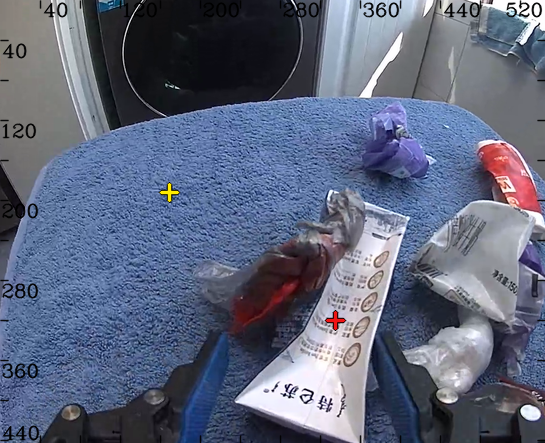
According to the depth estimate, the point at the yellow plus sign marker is 23 centimetres from the camera.
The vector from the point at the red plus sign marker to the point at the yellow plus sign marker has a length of 17 centimetres.
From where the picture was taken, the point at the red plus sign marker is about 12 centimetres away.
